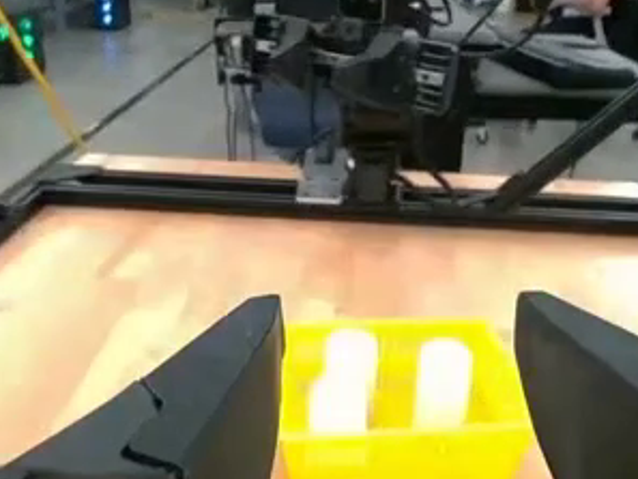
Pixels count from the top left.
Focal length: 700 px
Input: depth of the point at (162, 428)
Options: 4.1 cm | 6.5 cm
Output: 6.5 cm
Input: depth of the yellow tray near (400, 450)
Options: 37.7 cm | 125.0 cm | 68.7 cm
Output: 37.7 cm
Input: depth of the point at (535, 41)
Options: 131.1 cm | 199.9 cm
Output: 131.1 cm
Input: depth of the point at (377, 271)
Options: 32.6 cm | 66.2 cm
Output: 66.2 cm
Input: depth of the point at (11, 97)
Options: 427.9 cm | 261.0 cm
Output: 427.9 cm
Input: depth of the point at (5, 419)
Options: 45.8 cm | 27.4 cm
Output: 45.8 cm
